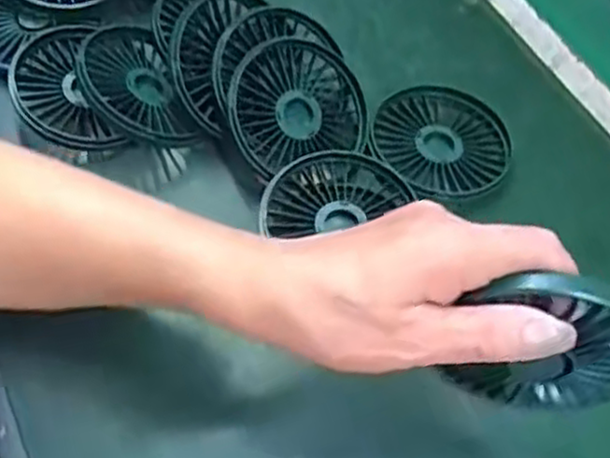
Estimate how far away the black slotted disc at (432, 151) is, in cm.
45.6
